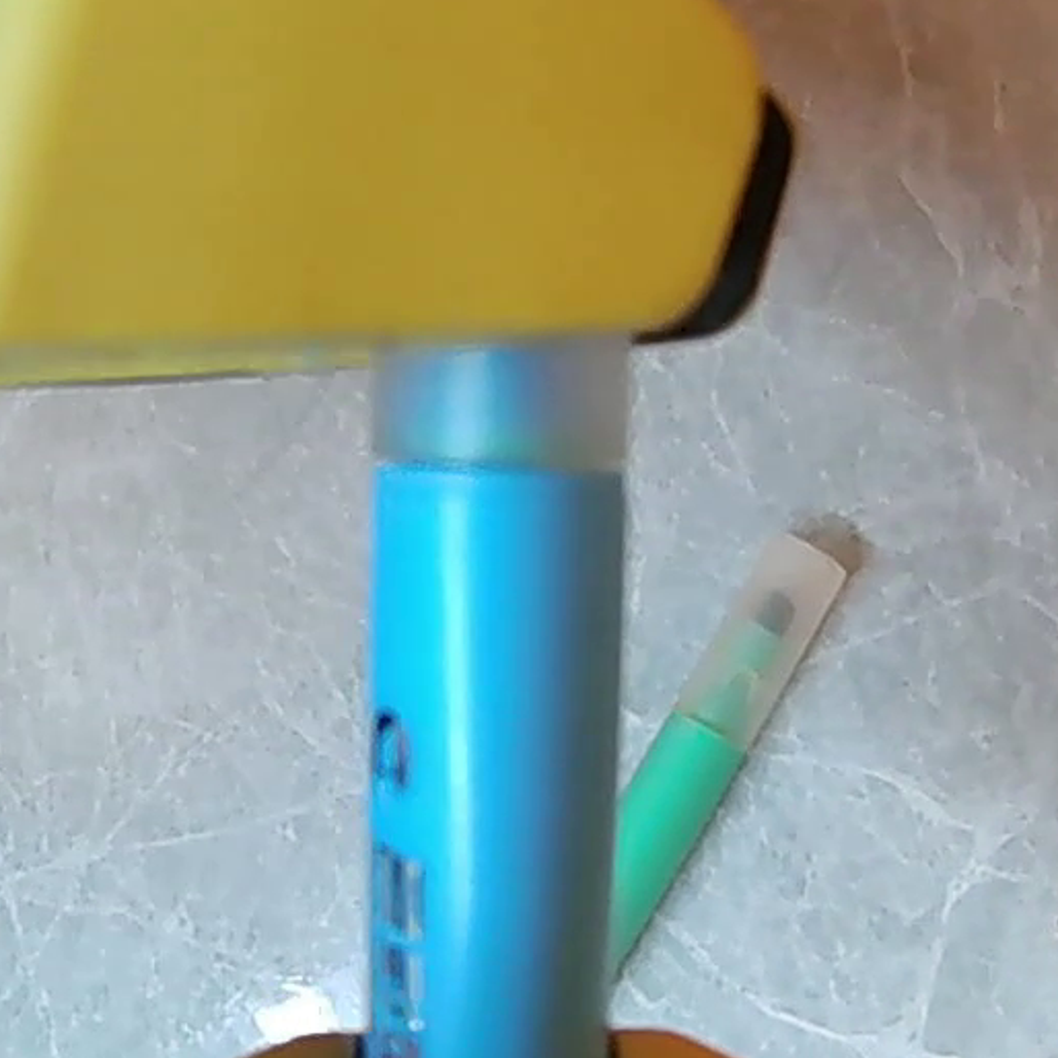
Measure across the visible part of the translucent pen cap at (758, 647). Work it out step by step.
Actual size ≈ 3.6 cm
Endpoints: (711, 729), (816, 548)
Size in the image = √((816 − 711)² + (729 − 548)²) = 209 px
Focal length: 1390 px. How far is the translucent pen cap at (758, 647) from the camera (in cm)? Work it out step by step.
Distance = focal length × actual size ÷ size in the image = 1390 × 3.6 ÷ 209 = 23.9 cm
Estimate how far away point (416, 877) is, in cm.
7.5
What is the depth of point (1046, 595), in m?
0.218
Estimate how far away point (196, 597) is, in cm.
29.1
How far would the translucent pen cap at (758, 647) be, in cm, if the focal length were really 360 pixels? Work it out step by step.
Distance = focal length × actual size ÷ size in the image = 360 × 3.6 ÷ 209 = 6.2 cm
